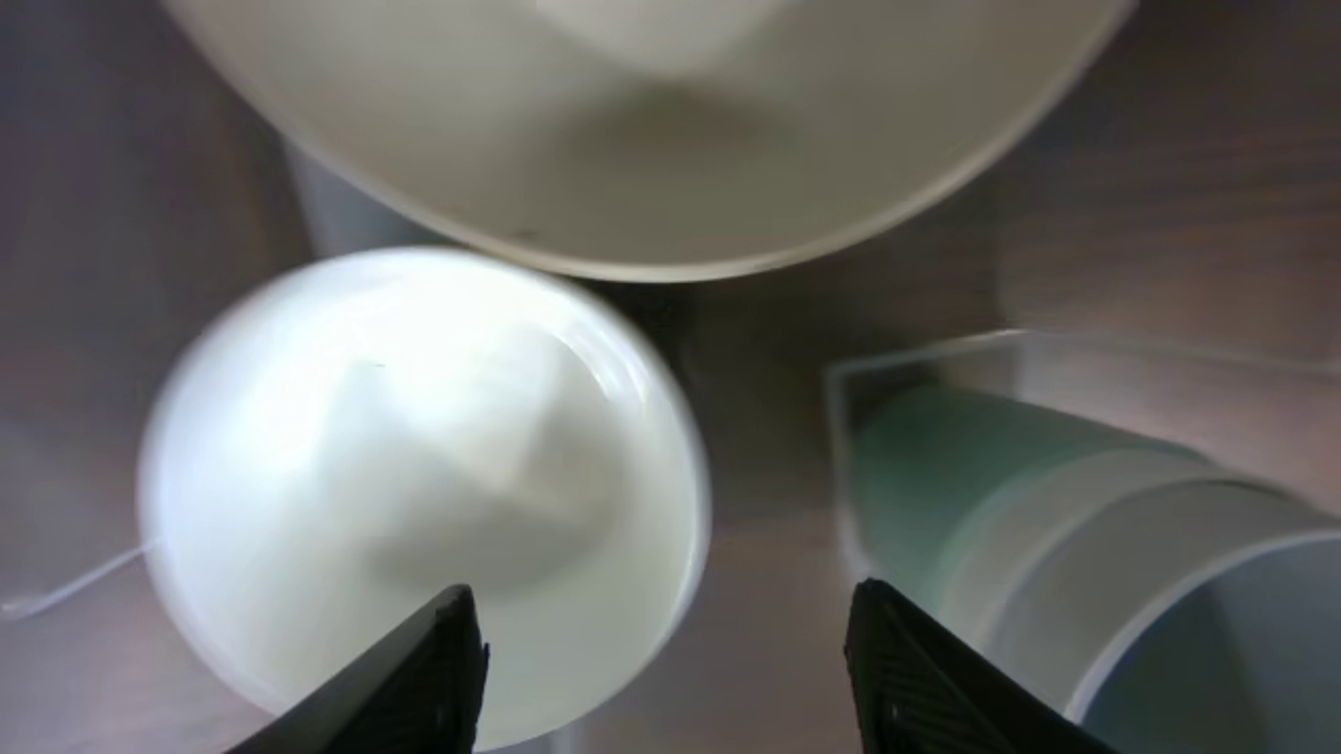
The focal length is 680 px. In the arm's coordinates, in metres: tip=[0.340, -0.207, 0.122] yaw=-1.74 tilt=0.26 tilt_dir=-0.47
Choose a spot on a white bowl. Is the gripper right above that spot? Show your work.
White bowl: pixel (422, 428)
Going straight down, the gripper lands at: (646, 469)
Gap right in the picture ≈ -0.062 m
Gap up in the picture ≈ -0.001 m
Picture right, in the arm's axes = (cos(yaw), sin(yaw)) = (cos(-1.74), sin(-1.74)) = (-0.168, -0.986)
Picture up, in the arm's axes = (-sin(yaw), cos(yaw)) = (0.986, -0.168)
Move = gap right × picture right + gap up × picture up = -0.062 × (-0.168, -0.986) + (-0.001) × (0.986, -0.168) = (0.009, 0.061) m
Goal = tip + move = (0.340, -0.207) + (0.009, 0.061) = (0.349, -0.146) m
Length of the move = √(0.009² + 0.061²) = 0.062 m
Lined up (within 0.02 m)? 0.062 ≥ 0.02, so no
